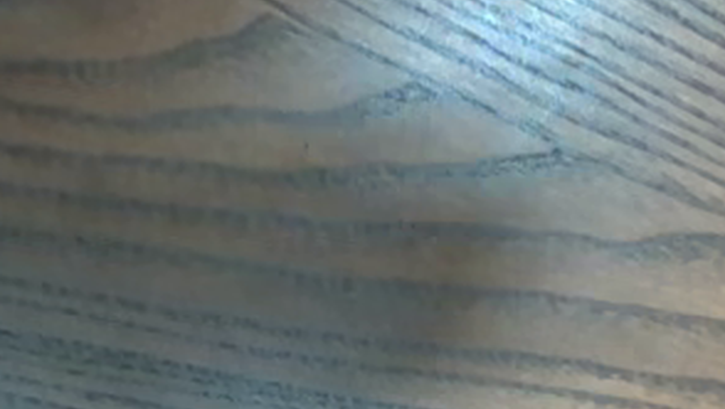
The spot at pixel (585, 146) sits 6.4 in from the camera.
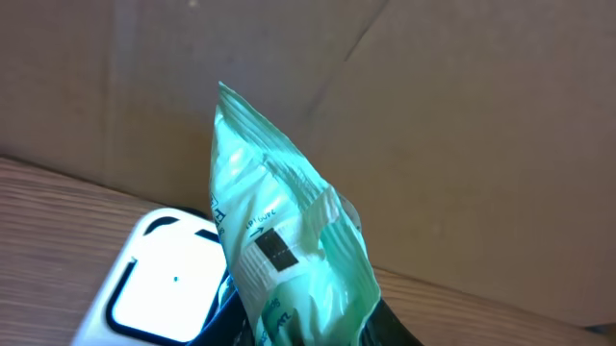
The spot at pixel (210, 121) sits 10.3 in from the camera.
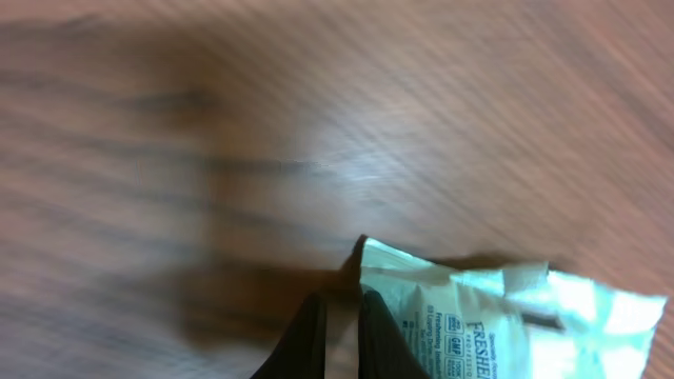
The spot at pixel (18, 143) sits 3.4 in from the camera.
